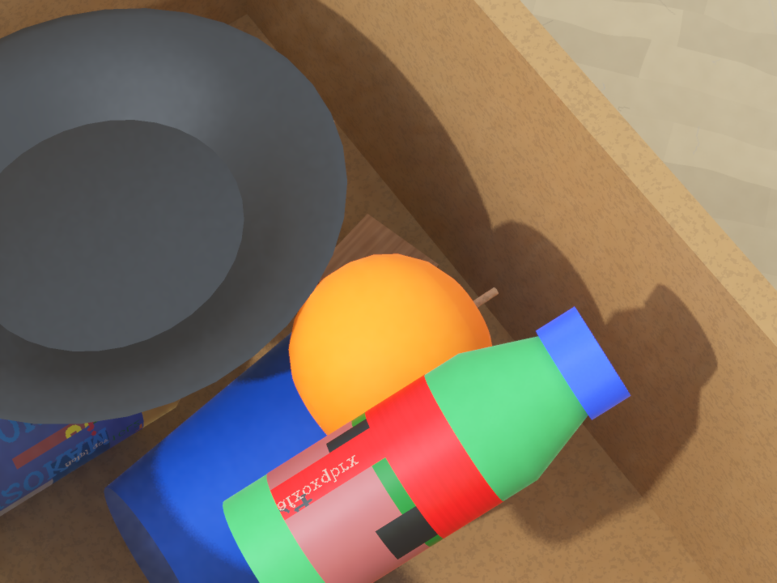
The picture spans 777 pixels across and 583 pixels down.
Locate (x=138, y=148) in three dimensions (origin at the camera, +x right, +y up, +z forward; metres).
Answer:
(-0.082, 0.047, 0.782)

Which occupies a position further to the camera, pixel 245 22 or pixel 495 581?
pixel 245 22

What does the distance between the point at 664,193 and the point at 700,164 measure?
0.683 ft

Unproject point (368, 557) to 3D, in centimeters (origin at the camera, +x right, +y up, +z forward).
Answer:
(-0.6, -7.5, 67.1)

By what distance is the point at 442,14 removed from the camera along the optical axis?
756 mm

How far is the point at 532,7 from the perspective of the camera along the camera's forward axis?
3.064ft

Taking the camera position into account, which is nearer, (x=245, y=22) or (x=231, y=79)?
(x=231, y=79)

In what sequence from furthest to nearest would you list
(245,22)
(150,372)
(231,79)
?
(245,22) > (231,79) > (150,372)

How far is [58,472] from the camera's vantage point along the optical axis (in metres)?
0.80

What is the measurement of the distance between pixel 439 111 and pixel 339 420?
0.458 feet

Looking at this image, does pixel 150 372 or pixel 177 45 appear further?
pixel 177 45

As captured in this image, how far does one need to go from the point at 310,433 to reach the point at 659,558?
0.14 meters

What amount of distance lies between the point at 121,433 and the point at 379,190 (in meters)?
0.15

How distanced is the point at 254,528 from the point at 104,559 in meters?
0.16

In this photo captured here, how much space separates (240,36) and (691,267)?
0.589 feet

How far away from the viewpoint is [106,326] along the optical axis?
74.4 centimetres

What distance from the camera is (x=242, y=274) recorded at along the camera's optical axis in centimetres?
74.6

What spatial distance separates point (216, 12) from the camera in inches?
35.89

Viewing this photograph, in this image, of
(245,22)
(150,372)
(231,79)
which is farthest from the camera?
(245,22)

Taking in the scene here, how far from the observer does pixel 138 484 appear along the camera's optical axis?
760 mm

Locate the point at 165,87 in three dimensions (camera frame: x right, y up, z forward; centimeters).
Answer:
(-7.4, 6.7, 78.8)

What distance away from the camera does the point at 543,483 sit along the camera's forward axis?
83.6 centimetres

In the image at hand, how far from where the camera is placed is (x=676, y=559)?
0.82m
